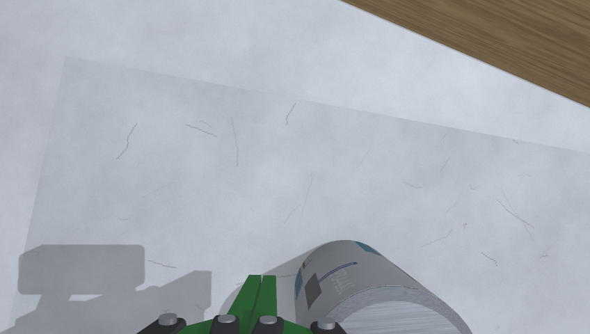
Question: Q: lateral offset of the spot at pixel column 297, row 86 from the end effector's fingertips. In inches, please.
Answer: It comes to 0.6 inches to the right.

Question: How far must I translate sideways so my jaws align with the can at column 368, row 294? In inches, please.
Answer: It's 1.5 inches to the right.

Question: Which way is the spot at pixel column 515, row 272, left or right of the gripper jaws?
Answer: For the spot at pixel column 515, row 272, it's right.

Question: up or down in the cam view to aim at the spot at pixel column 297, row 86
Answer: Up, in the camera frame.

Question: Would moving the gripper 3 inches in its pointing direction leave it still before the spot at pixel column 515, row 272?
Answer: Yes

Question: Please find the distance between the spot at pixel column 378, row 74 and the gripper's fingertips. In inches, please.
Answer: Roughly 6.9 inches.

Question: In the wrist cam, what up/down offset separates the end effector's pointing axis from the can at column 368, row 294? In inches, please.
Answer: 0.3 inches up in the tool frame.

